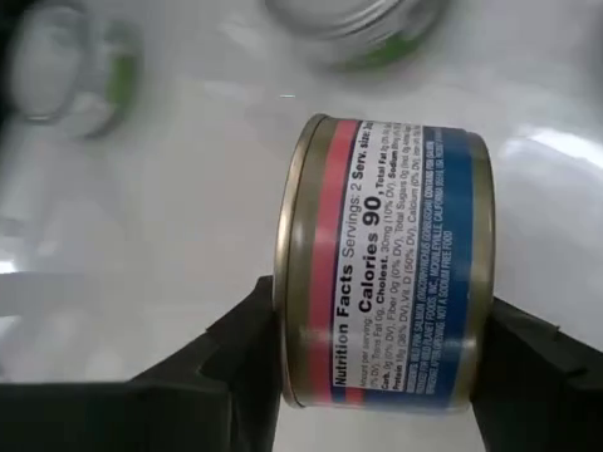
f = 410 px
- Give the depth of pixel (426, 53) relative to the camera.
- 178 mm
- Let me check the distance from pixel (351, 167) to pixel (486, 206).
- 29 mm
- Does pixel (557, 422) appear closer to the camera than pixel (180, 306) in this picture? (Y/N)
- Y
- How far does the camera sit from pixel (216, 166)?
- 234 mm
- What's the length of the vector from pixel (557, 422) to pixel (426, 53)?
- 161 mm
